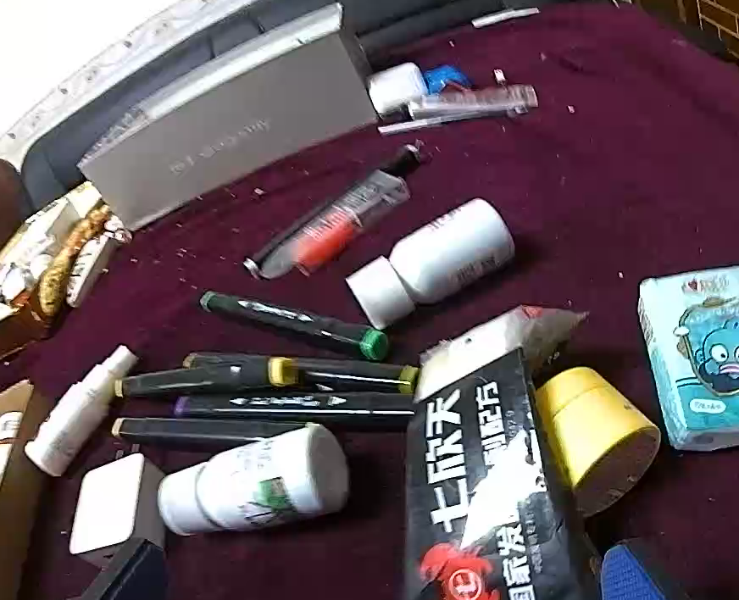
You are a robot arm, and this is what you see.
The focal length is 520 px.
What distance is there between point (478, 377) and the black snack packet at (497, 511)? approx. 1.8 inches
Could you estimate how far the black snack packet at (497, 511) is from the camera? approx. 5.3 inches
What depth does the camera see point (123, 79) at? approx. 57.1 inches
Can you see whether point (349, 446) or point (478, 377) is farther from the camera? point (349, 446)
